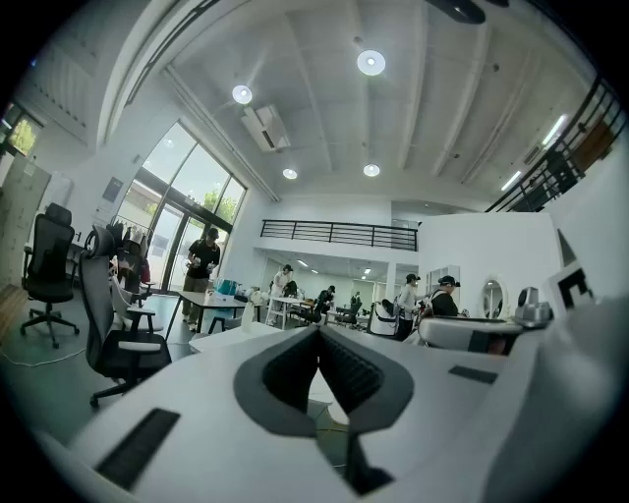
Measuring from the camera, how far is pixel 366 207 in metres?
5.251

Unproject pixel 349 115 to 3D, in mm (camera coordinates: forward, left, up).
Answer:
(3475, -1053, 4129)

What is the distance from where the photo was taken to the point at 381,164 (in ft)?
16.559

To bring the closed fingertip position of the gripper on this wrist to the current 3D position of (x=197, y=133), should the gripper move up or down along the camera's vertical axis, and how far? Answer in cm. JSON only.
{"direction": "up", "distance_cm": 346.4}

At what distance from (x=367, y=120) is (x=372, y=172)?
63.23 inches

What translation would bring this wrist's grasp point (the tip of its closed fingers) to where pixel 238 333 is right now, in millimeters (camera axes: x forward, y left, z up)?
(750, 520, -498)

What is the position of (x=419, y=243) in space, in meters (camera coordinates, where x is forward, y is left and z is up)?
(4.210, -3.381, 0.280)

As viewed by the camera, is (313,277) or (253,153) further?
(313,277)

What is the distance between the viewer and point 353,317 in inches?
140.00

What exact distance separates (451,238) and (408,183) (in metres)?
3.395

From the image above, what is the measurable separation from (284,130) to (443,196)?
5974 mm

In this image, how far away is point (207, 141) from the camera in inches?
127.53

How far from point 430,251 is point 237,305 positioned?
4.496 metres

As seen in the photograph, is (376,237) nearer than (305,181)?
Yes

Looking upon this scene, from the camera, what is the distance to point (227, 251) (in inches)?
190.63

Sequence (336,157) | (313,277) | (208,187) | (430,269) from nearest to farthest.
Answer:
(430,269), (208,187), (336,157), (313,277)

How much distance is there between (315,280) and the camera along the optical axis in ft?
28.006

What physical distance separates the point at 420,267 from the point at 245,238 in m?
6.163

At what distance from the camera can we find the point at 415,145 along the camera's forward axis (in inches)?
152.47

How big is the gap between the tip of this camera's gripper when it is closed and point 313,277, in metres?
8.651

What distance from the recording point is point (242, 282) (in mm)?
5458

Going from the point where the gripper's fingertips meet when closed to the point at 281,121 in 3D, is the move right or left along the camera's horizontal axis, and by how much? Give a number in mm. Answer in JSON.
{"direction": "left", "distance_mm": 912}

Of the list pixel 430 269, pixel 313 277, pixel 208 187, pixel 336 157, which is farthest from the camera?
pixel 313 277

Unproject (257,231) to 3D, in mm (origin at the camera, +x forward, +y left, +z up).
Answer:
(6037, 2443, 871)

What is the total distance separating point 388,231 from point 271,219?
4772 mm

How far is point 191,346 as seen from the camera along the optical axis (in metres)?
0.528

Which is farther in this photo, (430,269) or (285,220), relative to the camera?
(285,220)
